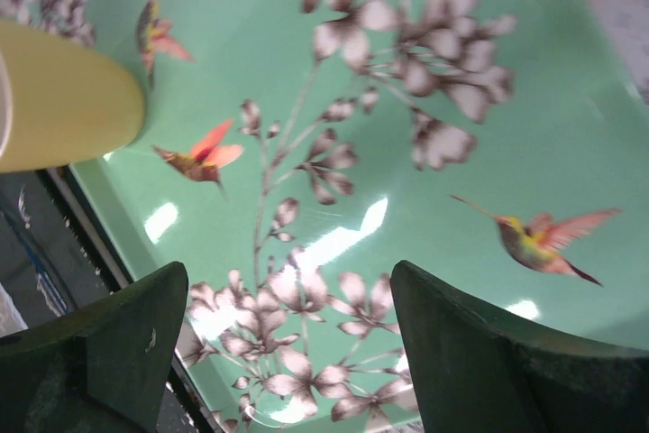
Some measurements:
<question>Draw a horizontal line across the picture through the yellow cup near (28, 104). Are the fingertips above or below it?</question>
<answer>Below</answer>
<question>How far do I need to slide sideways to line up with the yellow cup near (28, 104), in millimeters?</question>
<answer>Left: 127 millimeters</answer>
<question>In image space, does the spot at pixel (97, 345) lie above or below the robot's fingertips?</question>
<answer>Below</answer>
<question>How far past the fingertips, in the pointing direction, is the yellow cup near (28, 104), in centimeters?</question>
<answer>8 centimeters</answer>
